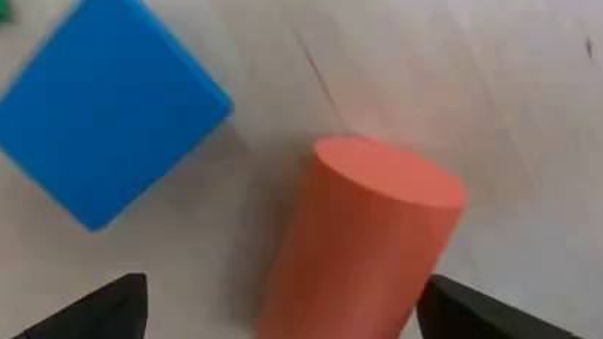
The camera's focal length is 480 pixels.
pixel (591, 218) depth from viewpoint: 11 centimeters
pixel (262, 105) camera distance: 10 centimeters
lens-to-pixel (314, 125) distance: 10 centimeters
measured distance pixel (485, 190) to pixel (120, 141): 7 centimeters
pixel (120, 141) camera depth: 8 centimeters
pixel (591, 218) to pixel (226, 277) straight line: 8 centimeters
